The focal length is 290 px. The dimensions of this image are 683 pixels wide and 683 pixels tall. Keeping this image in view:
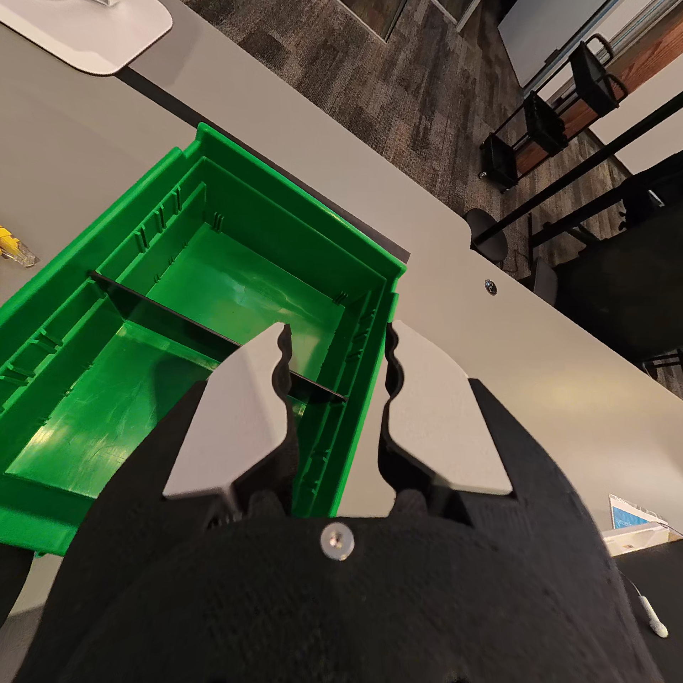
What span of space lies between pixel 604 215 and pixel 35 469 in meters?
4.385

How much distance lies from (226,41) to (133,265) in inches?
15.52

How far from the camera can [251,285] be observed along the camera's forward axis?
0.313m

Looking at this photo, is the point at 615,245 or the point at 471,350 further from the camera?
the point at 615,245

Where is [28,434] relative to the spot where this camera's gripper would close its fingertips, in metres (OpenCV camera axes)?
(-0.216, 0.071, 0.054)

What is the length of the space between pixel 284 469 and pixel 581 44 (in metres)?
2.640

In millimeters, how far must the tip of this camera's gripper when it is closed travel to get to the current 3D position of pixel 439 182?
2062

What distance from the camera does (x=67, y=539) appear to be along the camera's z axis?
0.163m

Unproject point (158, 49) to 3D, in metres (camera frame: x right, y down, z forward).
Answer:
(-0.218, -0.348, 0.342)

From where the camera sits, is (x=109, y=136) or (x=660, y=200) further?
(x=660, y=200)

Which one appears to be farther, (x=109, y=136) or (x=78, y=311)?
(x=109, y=136)

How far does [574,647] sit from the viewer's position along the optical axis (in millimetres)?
39

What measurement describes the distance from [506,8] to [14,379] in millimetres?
5436

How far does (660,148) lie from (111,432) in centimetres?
579.5

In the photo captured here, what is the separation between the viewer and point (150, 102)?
319 millimetres

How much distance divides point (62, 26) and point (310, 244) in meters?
0.337

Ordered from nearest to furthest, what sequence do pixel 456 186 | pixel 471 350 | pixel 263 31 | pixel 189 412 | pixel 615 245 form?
pixel 189 412, pixel 471 350, pixel 615 245, pixel 263 31, pixel 456 186

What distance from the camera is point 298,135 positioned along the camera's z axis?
1.336 ft

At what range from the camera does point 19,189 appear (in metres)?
0.243

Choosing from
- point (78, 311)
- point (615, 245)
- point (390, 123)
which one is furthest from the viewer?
point (390, 123)

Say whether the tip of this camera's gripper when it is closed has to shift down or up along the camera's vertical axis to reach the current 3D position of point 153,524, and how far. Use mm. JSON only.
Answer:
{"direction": "down", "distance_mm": 43}

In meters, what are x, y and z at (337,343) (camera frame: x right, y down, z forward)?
(-0.005, 0.003, 0.323)

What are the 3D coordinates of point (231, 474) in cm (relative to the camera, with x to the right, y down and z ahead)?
(-2.5, 3.0, 6.5)

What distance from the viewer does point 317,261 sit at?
1.016 feet

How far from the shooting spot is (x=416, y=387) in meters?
0.089

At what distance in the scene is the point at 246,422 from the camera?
0.256 feet

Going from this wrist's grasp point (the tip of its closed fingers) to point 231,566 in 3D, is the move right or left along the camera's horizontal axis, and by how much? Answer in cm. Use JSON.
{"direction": "left", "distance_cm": 1.7}
